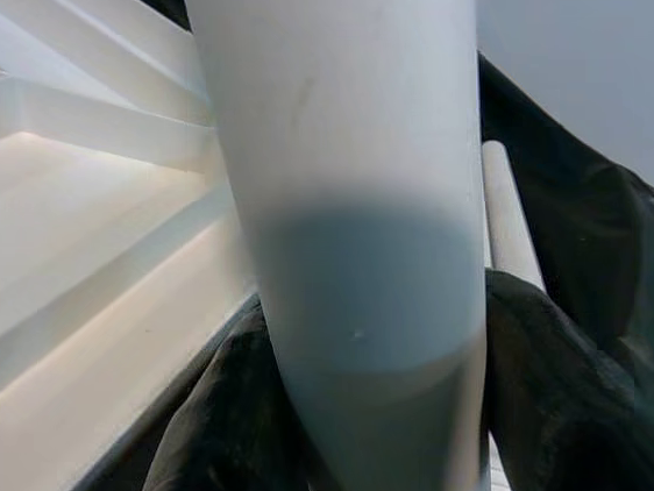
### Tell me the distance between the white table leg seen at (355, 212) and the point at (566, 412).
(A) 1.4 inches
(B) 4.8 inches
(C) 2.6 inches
(A)

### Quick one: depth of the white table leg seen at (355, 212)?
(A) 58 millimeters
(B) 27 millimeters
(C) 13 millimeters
(A)

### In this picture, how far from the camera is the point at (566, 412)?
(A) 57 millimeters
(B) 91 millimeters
(A)

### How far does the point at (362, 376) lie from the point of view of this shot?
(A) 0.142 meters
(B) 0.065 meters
(B)

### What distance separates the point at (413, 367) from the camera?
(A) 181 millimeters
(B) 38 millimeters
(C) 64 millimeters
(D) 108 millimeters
(C)

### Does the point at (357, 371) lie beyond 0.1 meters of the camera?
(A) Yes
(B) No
(B)

